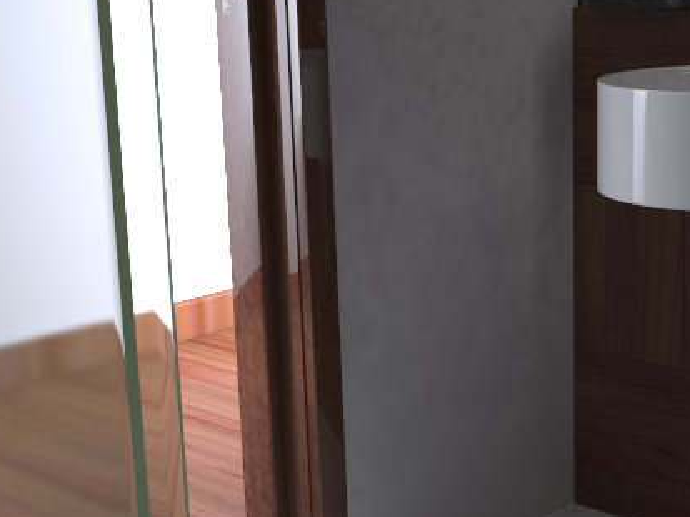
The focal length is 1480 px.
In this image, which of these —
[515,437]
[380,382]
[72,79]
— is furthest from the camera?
[515,437]

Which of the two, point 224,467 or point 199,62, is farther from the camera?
point 199,62

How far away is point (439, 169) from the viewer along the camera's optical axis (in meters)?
2.48

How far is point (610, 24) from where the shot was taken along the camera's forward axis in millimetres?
2615

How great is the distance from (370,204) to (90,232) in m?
1.29

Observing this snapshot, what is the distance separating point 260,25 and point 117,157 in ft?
3.88

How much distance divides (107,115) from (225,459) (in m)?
2.15

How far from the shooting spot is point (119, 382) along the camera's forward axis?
1.15 metres

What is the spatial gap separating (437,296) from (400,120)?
317 mm

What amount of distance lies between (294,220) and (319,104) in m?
0.18

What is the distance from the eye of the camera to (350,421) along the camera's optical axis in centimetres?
241

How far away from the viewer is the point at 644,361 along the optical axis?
8.82 ft

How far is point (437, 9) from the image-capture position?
7.95 feet

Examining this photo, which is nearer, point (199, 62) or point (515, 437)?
point (515, 437)

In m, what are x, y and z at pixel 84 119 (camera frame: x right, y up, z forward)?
(-0.19, 0.10, 1.09)

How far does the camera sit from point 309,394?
2354mm

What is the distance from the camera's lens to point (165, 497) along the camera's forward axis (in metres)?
1.19

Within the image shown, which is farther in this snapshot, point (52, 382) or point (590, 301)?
point (590, 301)

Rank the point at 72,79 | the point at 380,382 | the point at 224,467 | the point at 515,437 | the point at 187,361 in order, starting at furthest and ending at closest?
the point at 187,361
the point at 224,467
the point at 515,437
the point at 380,382
the point at 72,79

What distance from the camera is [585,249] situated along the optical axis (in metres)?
2.74

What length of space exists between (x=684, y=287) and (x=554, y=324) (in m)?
0.27

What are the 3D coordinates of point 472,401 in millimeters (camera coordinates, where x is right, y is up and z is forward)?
(226, -253, 2617)

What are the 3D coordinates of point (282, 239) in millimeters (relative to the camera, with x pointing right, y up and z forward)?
(-98, 30, 2328)
